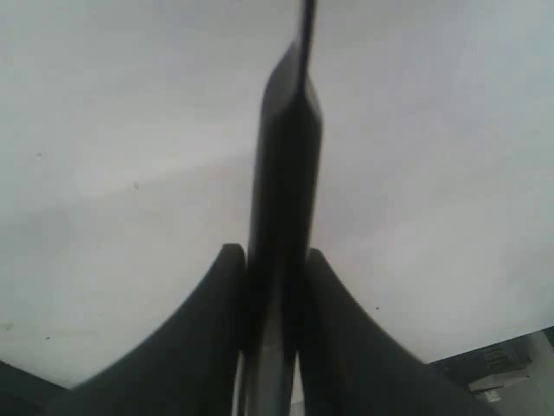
From the lens, the spot at (489, 29) is about 0.15 meters away.
Measured from the camera, the spot at (237, 14) is 0.12 meters away.
Relative to the camera, the spot at (159, 56) sits at a depth of 0.12 meters.
The estimated distance from the spot at (427, 14) to the spot at (338, 121) is 0.04 meters.
The segment joining the spot at (372, 122) and the spot at (237, 14) has a length of 0.07 meters.
